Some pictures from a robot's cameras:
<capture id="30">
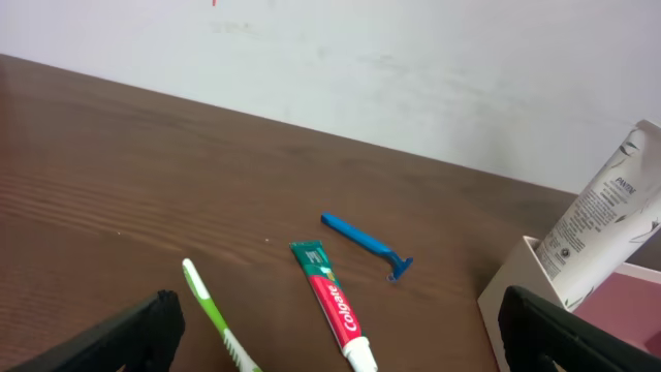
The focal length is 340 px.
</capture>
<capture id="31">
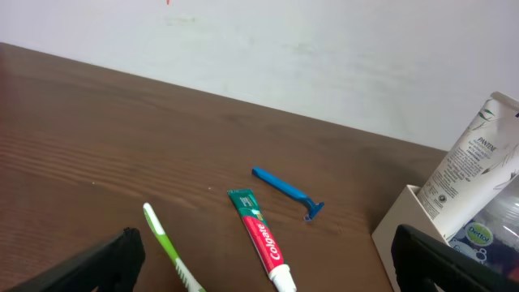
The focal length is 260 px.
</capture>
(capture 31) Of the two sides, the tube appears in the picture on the right.
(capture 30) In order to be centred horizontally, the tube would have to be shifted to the left.
